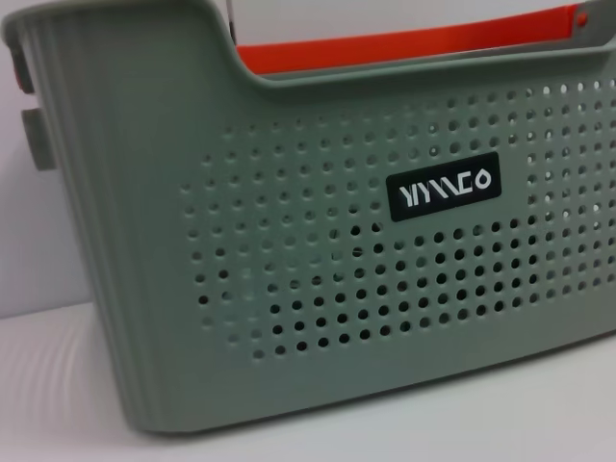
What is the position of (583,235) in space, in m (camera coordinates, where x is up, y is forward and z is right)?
(0.000, 0.304, 0.145)

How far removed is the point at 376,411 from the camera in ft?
0.939

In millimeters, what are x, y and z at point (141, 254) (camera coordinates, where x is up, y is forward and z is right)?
(-8, 246, -68)

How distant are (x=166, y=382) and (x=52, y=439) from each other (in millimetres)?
79

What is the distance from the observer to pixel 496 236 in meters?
0.286

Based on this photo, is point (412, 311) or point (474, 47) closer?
point (412, 311)

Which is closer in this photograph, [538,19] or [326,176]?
[326,176]

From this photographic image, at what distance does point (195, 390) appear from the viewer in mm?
266

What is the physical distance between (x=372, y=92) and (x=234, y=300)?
108mm

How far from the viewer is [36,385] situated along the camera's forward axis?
0.355 metres

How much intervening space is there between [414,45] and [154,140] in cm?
34.9

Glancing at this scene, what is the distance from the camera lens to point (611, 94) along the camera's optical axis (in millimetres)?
293

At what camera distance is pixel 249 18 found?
499 mm

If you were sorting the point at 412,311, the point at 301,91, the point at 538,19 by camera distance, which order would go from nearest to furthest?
the point at 301,91 → the point at 412,311 → the point at 538,19

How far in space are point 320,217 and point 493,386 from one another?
0.128 m

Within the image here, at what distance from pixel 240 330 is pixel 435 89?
0.138 meters

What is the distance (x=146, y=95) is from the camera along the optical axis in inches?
9.00

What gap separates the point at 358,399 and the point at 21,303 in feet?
1.054

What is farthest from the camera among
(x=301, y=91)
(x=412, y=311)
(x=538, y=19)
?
(x=538, y=19)

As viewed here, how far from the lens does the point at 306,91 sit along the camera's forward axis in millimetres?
242

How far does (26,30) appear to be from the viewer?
0.737 feet

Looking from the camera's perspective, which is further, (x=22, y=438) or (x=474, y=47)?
(x=474, y=47)

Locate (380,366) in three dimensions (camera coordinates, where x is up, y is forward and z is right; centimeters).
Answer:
(-6.4, 28.5, 3.8)
